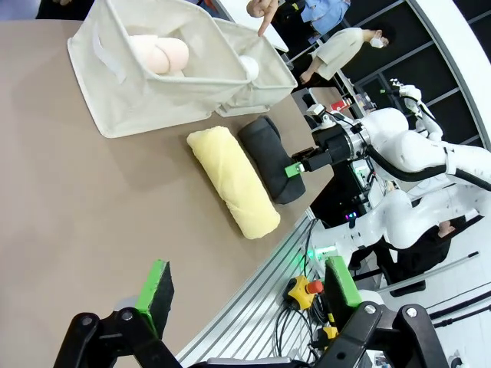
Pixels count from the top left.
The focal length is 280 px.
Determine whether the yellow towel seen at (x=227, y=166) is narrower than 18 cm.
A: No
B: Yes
B
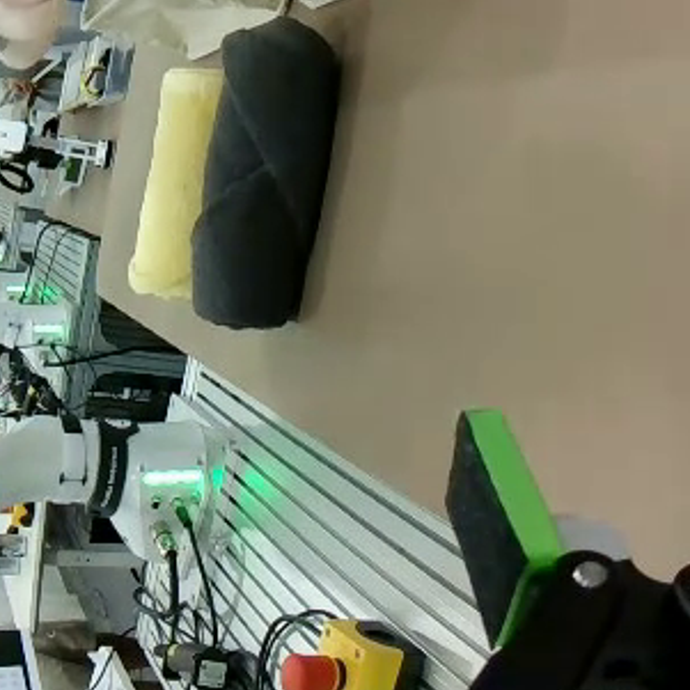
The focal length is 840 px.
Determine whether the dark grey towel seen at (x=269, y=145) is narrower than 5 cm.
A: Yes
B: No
B
